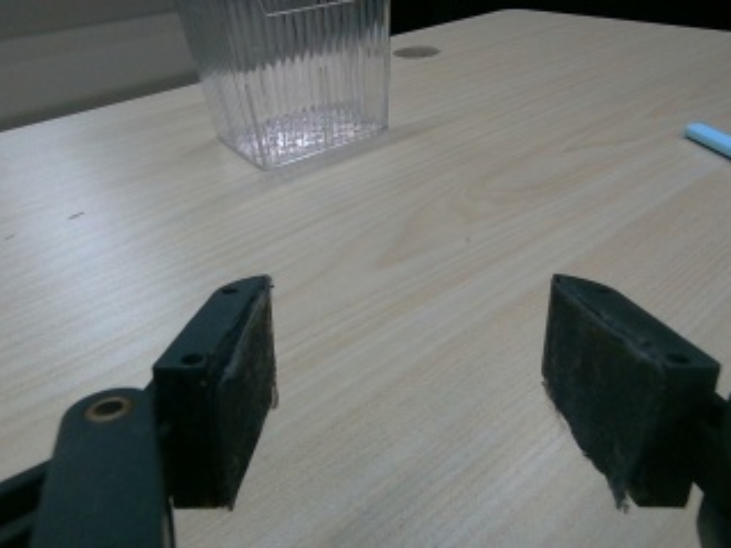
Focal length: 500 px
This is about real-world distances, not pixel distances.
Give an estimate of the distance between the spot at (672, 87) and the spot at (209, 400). 436mm
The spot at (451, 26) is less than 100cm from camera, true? yes
